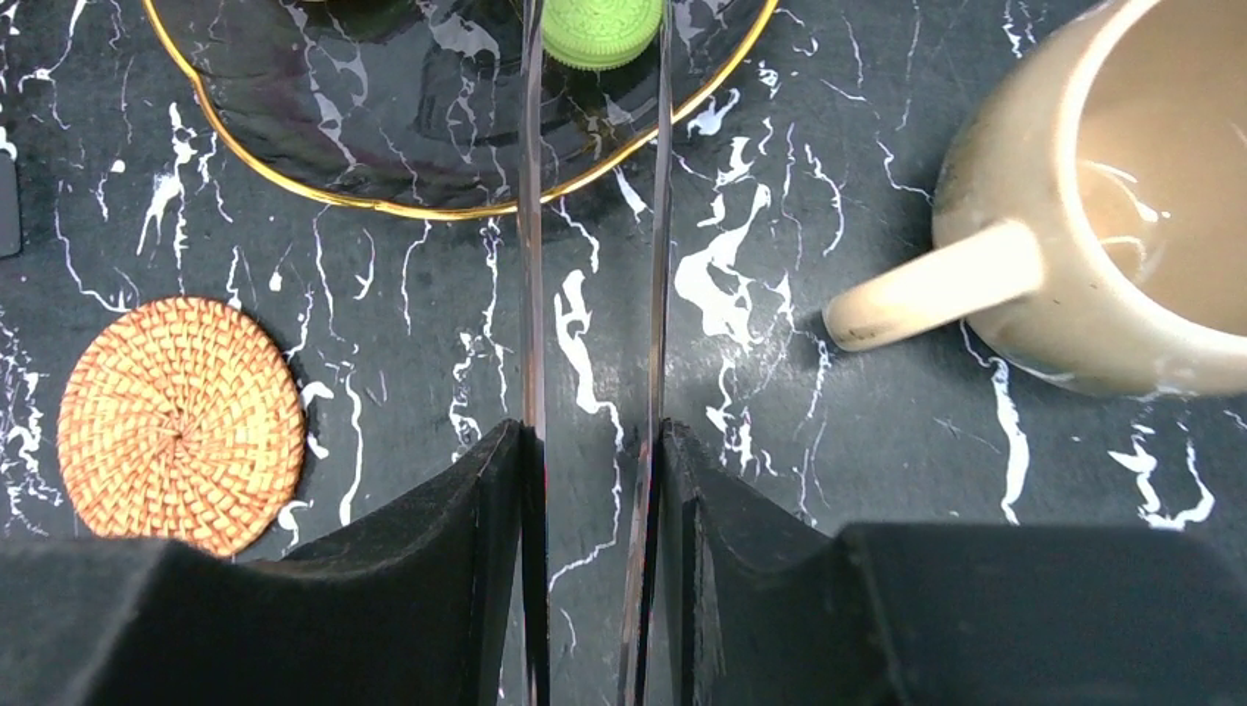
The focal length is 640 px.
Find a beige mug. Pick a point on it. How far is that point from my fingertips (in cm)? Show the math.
Where the fingertips would meet: at (590, 435), depth ≈ 14.9 cm
Beige mug: at (1084, 264), depth ≈ 13.3 cm
Ahead = object depth − fingertip depth = 13.3 − 14.9 = -1.6 cm
Right of the fingertips ≈ 10.5 cm
Down from the fingertips ≈ -3.8 cm
Distance = √(ahead² + right² + down²) = √((-1.6)² + 10.5² + (-3.8)²) = 11.3 cm
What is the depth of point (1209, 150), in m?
0.175
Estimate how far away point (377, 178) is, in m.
0.238
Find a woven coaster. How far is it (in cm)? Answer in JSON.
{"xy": [180, 430], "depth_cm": 24.9}
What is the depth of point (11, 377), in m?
0.268
